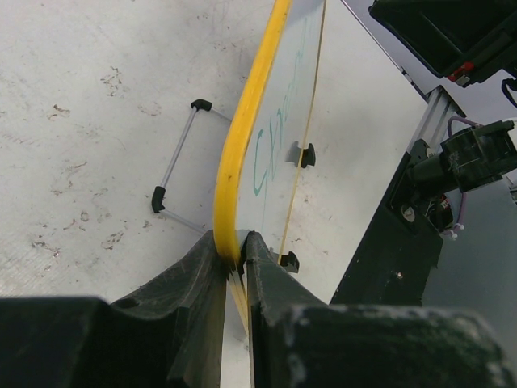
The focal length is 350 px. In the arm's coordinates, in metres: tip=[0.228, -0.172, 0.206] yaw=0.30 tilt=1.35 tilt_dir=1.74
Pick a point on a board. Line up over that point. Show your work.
Board: at (251, 149)
Where the gripper would land: (128, 297)
Error right in the image ≈ -0.013 m (measured parallel to the ground, though from here the point appears right of the landing spot)
Error up in the image ≈ 0.020 m
Image right, in the arm's axes = (cos(yaw), sin(yaw)) = (cos(0.30), sin(0.30)) = (0.955, 0.296)
Image up, in the arm's axes = (-sin(yaw), cos(yaw)) = (-0.296, 0.955)
Move = error right · image right + error up · image up = -0.013 · (0.955, 0.296) + 0.020 · (-0.296, 0.955) = (-0.018, 0.015) m
New position = tip + move = (0.228, -0.172) + (-0.018, 0.015) = (0.210, -0.157) m
Distance to move = √((-0.018)² + 0.015²) = 0.023 m
Lined up before the move (within 0.02 m)? 0.023 ≥ 0.02, so no
